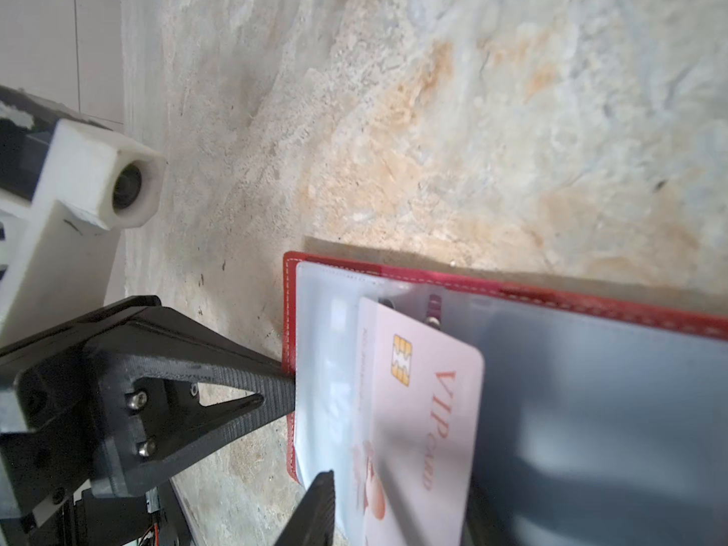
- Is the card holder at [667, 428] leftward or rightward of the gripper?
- I'd say right.
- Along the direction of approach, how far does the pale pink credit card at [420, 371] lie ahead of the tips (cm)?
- About 1.2 cm.
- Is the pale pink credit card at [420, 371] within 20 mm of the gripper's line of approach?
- No
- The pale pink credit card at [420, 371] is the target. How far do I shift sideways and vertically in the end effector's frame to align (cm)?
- It's 0.9 cm right and 3.0 cm up in the gripper's frame.
